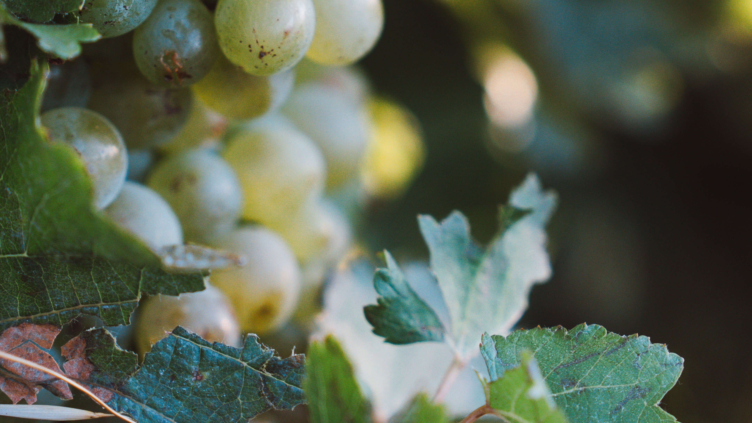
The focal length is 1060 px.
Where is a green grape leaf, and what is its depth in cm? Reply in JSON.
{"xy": [489, 266], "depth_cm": 15.5}
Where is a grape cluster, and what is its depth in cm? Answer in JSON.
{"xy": [220, 26], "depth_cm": 13.1}
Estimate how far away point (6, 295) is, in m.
0.123
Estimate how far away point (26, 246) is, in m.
0.120
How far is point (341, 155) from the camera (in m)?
0.184
